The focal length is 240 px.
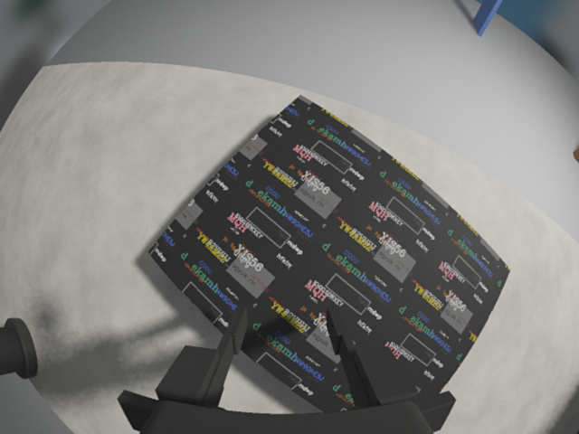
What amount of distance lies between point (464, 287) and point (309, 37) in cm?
181.9

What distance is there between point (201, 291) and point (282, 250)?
0.210ft

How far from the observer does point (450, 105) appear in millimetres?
1220

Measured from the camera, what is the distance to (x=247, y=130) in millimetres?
214

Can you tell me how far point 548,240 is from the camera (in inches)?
6.84

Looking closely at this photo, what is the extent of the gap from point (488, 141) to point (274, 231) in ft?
5.600

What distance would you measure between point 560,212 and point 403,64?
1.664m

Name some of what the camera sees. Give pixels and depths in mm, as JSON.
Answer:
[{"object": "box", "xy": [332, 248], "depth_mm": 160}]

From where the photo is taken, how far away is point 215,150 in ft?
0.688

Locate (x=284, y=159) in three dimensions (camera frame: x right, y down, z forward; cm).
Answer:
(-0.4, -4.3, 17.7)

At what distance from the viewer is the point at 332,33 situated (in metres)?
1.401

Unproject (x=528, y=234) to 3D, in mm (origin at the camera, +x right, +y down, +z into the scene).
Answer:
(269, 20, 178)

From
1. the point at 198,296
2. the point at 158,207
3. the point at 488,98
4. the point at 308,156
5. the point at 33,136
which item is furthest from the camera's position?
the point at 488,98

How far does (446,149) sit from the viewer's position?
0.204m

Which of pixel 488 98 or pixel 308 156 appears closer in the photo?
pixel 308 156

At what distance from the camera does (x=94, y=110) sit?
239 mm

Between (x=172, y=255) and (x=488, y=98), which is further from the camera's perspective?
(x=488, y=98)

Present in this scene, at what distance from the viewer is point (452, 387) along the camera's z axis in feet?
0.481
